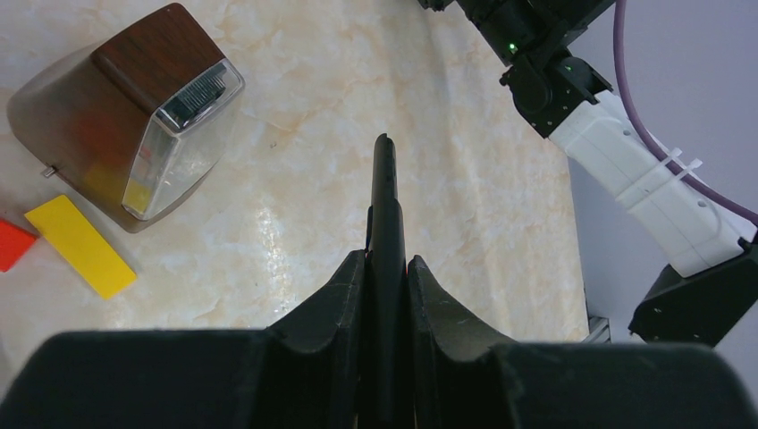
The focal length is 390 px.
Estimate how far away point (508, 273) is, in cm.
59.1
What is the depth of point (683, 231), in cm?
33.2
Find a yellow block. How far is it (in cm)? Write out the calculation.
Position in the image: (56, 218)
Edges: (43, 204), (120, 290)
Span in pixels = √((120 − 43)² + (290 − 204)²) = 115 px
Physical span ≈ 7.5 cm
Distance from the camera = focal length × physical span / span in pixels = 390 × 7.5 / 115 = 25.4 cm
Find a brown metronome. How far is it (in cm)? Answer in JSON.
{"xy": [122, 115], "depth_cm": 14.2}
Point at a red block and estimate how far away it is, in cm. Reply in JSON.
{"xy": [17, 240], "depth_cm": 23.7}
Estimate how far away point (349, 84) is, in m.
0.416
